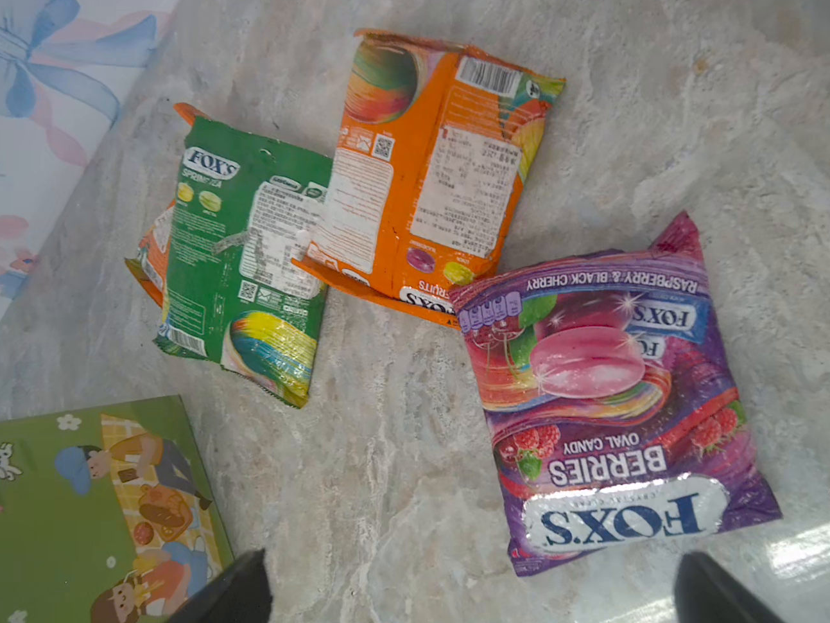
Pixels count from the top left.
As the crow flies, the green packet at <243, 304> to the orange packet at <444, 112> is 7.3 in.
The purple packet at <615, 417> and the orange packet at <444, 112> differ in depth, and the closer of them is the purple packet.
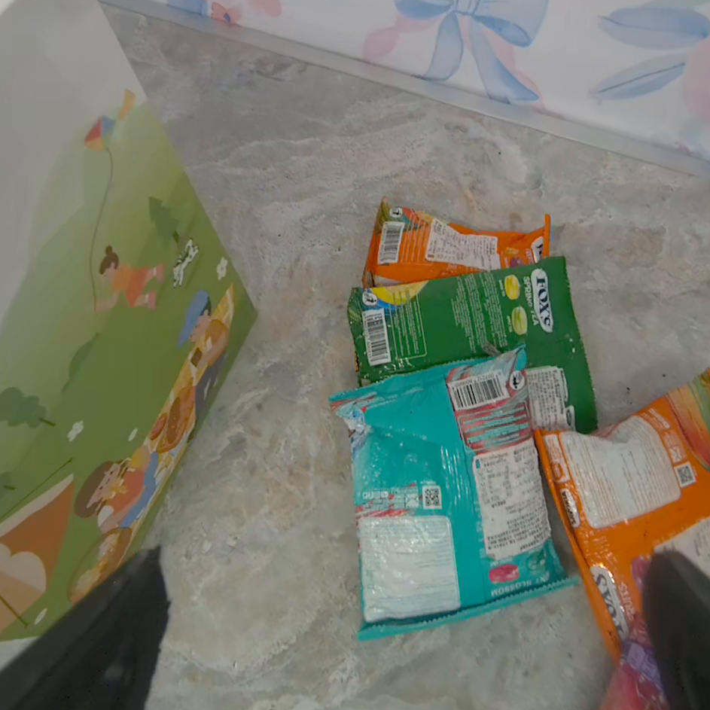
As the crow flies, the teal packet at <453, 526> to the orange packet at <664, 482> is 5.4 in.
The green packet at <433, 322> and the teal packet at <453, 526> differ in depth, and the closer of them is the teal packet.
